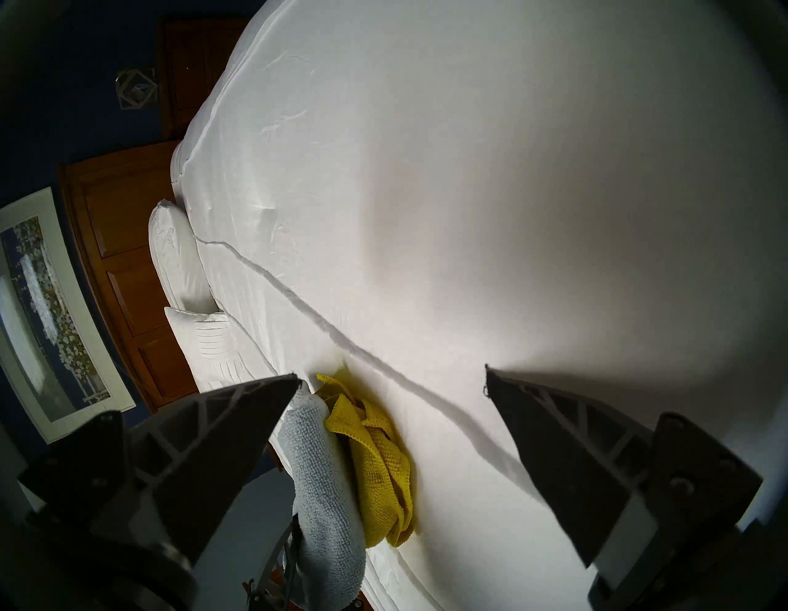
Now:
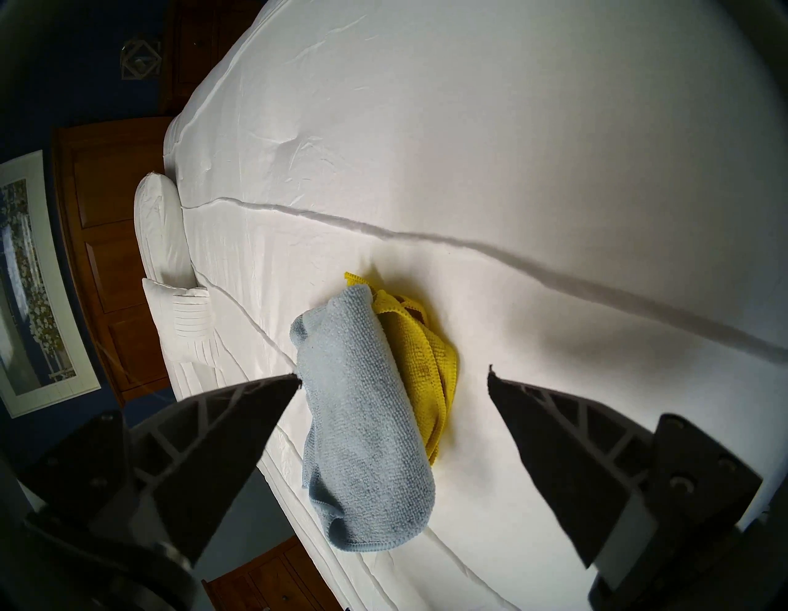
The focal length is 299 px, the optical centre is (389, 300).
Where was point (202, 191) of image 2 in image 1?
[208, 229]
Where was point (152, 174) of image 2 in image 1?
[161, 206]
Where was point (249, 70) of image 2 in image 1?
[225, 128]
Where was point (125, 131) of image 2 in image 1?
[132, 160]
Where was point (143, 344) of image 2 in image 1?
[174, 361]
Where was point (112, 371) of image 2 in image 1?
[146, 390]
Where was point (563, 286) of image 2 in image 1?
[493, 457]
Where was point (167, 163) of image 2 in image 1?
[176, 191]
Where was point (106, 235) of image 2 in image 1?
[126, 263]
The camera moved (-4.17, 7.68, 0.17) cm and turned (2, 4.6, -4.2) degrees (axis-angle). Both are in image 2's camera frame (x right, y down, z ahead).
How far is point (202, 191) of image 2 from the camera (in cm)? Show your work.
In image 1: (208, 229)
Lens distortion: too large to triangulate
Depth by eye: about 66.3 cm
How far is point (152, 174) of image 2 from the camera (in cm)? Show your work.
In image 1: (161, 206)
Lens distortion: too large to triangulate
Depth by eye: about 90.4 cm
